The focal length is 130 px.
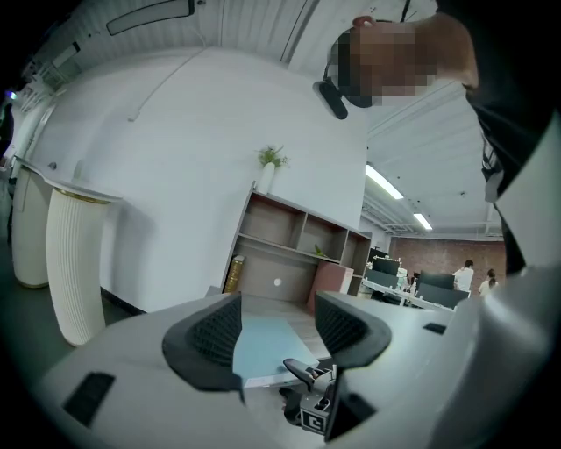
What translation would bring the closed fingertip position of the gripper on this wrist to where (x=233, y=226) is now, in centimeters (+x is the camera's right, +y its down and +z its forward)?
(-25.9, -5.6, 59.5)

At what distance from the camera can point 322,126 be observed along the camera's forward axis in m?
0.894

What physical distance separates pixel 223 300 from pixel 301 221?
0.634 metres

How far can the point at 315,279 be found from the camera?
809 millimetres

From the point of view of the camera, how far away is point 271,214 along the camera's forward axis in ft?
2.477

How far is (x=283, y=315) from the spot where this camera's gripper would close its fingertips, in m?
0.615

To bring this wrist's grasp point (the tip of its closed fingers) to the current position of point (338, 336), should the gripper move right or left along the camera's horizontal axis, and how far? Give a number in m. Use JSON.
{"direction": "right", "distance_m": 0.037}

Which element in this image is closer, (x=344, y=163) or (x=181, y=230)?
(x=181, y=230)

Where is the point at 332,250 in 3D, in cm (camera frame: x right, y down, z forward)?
(35.0, 15.2, 82.4)

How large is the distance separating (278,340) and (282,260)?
46.1 centimetres

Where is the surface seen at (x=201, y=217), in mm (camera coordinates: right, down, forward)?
(-423, -50, 655)

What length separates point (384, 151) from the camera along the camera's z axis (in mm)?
1637

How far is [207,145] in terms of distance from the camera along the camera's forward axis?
660 millimetres

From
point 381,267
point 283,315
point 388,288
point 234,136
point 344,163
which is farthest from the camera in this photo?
point 381,267

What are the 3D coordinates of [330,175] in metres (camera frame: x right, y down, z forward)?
(0.378, -0.377, 0.895)

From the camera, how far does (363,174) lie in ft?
3.298

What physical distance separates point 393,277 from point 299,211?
8.361 feet

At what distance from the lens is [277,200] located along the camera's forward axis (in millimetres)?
638

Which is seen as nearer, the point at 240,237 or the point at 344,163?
the point at 240,237

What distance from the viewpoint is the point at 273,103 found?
781mm

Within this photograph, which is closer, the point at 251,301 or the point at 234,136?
the point at 251,301

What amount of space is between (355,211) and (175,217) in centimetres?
121.7

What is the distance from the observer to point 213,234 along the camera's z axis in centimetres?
67.3

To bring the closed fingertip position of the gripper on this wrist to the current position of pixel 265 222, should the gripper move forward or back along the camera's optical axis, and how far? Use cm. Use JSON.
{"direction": "forward", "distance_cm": 63.4}

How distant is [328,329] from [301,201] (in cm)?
77.7

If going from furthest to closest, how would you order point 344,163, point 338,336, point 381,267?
point 381,267 → point 344,163 → point 338,336

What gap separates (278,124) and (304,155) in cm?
29.0
